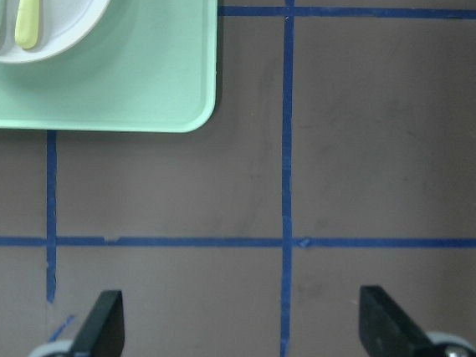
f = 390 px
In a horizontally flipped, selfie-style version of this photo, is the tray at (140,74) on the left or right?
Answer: right
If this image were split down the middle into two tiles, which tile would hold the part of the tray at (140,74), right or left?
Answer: left
